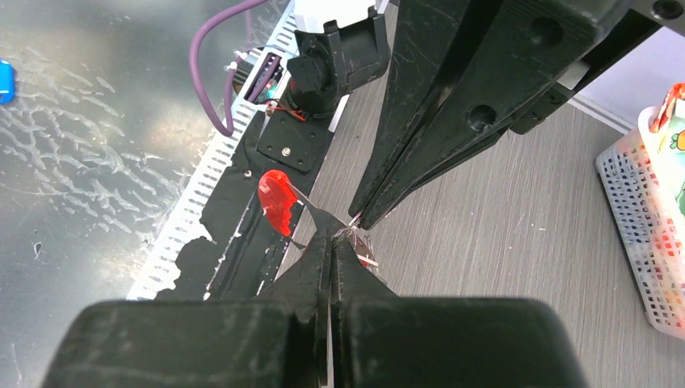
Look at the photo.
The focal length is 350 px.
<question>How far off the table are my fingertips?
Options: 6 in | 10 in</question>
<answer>10 in</answer>
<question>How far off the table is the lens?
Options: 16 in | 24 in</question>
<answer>16 in</answer>
